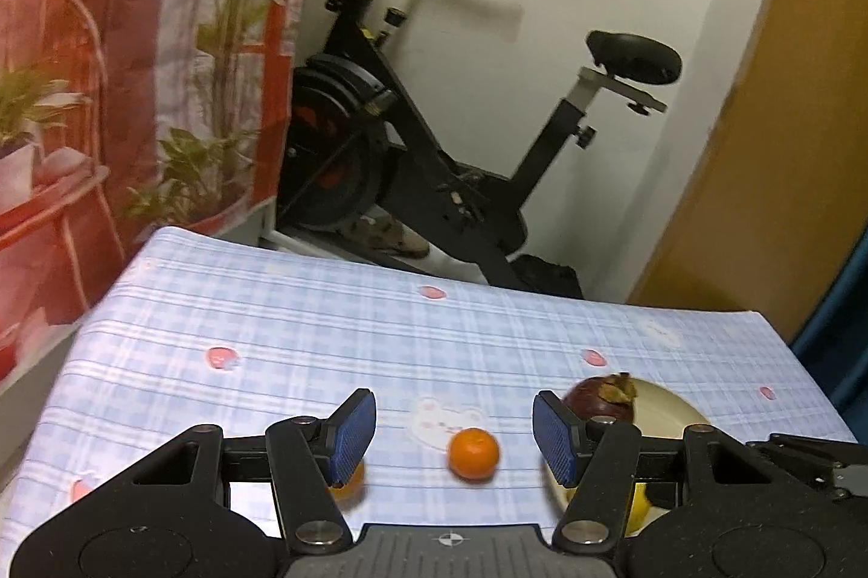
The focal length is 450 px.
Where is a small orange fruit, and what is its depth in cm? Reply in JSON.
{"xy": [472, 452], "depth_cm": 28.2}
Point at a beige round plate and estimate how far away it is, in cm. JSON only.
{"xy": [663, 414], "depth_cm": 37.2}
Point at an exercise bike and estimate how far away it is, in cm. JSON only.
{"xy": [344, 166], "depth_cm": 111.3}
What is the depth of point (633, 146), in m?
1.13
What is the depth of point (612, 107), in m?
1.09
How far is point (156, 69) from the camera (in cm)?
57.6
